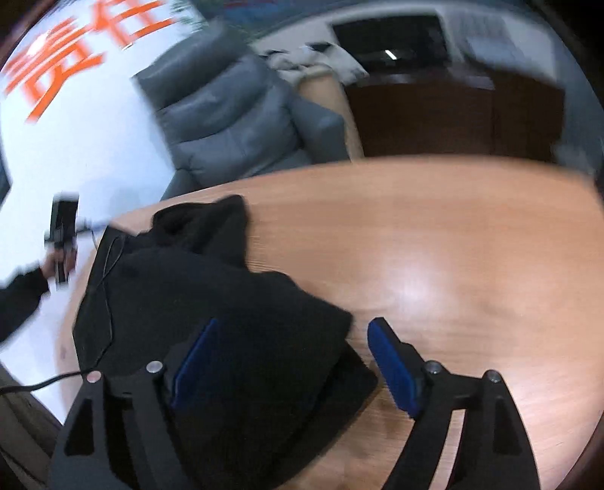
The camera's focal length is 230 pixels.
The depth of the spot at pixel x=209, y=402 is 12.2 centimetres.
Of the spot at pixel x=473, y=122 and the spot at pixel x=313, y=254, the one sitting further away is the spot at pixel x=473, y=122.
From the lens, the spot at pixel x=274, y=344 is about 14.5 centimetres away.
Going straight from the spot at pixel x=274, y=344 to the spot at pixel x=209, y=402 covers 5.9 centimetres.
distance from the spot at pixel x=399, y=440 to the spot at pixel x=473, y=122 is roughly 120.1 centimetres
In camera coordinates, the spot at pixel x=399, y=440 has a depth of 9.5 centimetres.
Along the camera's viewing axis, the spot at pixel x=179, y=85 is 73.9 centimetres out.
